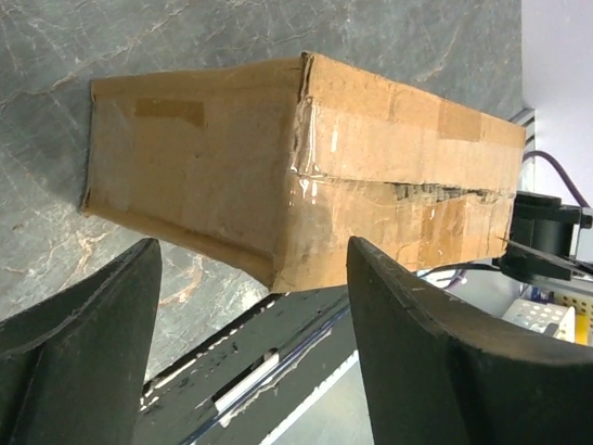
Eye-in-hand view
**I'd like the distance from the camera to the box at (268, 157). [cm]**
~15.3 cm

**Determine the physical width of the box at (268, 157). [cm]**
~7.6 cm

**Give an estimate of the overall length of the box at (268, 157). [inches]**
~9.4 in

